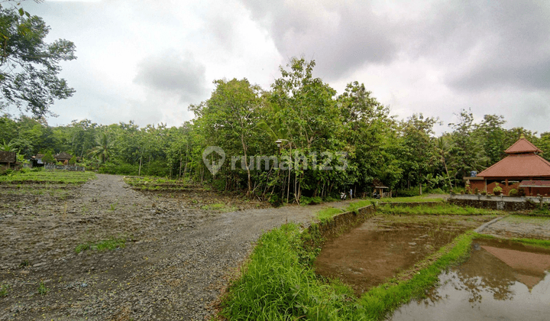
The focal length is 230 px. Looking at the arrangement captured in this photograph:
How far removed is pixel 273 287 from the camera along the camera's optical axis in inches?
119

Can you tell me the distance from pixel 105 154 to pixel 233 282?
1720 inches

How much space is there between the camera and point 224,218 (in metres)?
8.15

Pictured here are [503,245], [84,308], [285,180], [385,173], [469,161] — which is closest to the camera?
[84,308]

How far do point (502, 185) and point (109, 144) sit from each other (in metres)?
50.7

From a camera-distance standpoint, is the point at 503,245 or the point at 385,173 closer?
the point at 503,245

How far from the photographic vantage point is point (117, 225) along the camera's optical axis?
20.3 ft

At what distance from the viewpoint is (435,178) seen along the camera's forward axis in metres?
25.8

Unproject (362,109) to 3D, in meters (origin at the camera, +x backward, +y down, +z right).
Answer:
(-15.58, -3.49, 6.01)

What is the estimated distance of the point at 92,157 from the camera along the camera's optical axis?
1551 inches

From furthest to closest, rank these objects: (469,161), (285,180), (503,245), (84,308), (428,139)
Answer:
(469,161), (428,139), (285,180), (503,245), (84,308)

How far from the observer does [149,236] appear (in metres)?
5.56

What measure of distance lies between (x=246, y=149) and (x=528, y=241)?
1276cm

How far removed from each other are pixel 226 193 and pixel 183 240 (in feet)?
34.9

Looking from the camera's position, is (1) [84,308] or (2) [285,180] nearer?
(1) [84,308]

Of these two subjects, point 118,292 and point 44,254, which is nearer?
point 118,292

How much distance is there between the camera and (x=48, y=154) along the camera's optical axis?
110ft

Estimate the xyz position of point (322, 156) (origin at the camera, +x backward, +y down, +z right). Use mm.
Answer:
(-11898, -221, 2507)

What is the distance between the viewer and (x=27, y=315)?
2387mm

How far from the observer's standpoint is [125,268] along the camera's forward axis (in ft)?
12.2

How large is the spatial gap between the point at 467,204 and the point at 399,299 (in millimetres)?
16831

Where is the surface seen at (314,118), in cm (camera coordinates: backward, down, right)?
(-1170, -215, 203)

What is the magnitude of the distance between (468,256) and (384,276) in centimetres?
347
